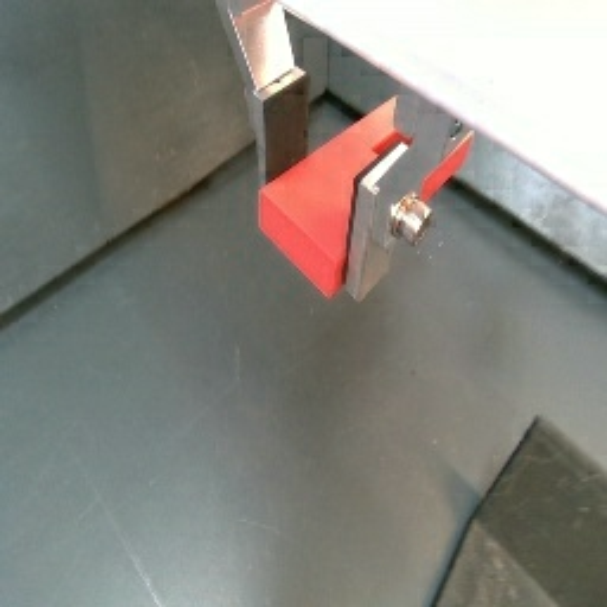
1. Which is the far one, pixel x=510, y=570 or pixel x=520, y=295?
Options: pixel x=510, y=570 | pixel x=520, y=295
pixel x=520, y=295
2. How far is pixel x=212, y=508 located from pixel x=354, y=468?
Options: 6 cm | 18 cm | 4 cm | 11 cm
6 cm
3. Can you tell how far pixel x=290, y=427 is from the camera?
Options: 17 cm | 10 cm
17 cm
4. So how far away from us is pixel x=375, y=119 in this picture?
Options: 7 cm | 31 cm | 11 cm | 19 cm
19 cm
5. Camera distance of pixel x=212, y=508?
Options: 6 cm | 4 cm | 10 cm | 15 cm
15 cm
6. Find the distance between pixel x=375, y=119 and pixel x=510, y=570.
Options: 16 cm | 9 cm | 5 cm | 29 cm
16 cm
